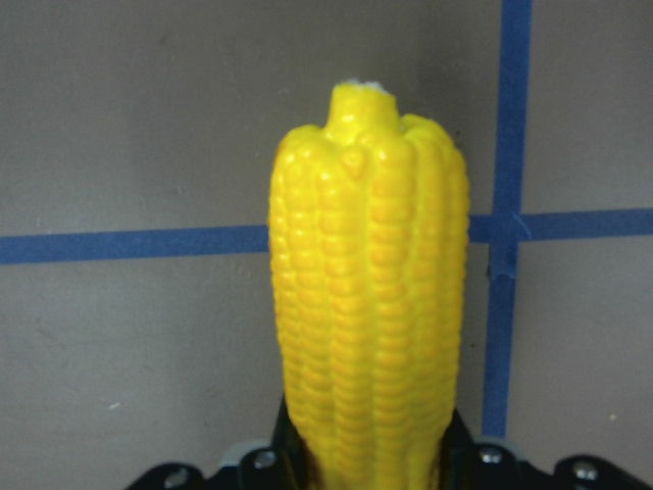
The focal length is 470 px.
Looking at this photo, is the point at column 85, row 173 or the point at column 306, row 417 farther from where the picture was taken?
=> The point at column 85, row 173
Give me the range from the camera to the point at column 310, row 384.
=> Approximately 11.1 cm
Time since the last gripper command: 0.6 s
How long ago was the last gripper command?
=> 0.6 s
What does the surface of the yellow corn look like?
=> It is covered in lengthwise rows of bumpy kernels.
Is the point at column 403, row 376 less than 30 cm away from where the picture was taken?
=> Yep
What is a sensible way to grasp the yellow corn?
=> Gently, around its sides
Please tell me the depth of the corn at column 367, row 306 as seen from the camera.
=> Approximately 9.9 cm
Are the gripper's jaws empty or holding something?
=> Holding something
